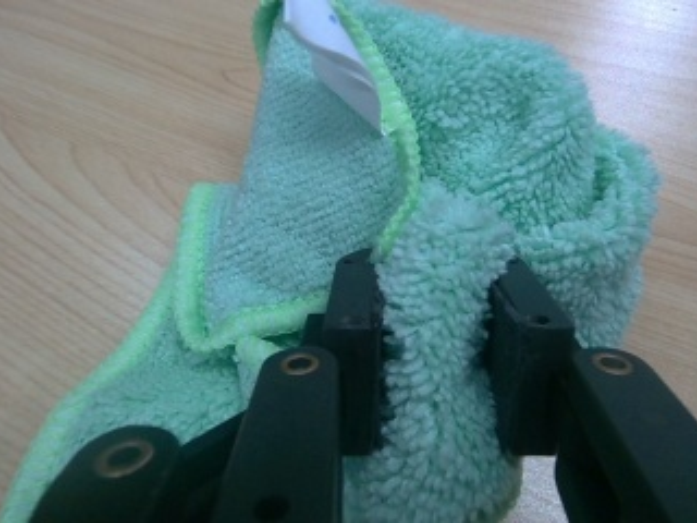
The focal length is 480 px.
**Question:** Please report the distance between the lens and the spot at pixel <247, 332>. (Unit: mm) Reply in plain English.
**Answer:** Close to 98 mm.

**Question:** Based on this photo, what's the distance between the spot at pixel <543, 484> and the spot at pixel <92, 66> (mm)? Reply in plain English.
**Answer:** Straight line: 199 mm.

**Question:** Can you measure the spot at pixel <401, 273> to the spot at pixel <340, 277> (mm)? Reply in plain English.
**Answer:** Roughly 11 mm in a straight line.

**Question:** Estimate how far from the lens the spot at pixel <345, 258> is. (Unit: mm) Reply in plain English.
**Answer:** Somewhere near 96 mm.

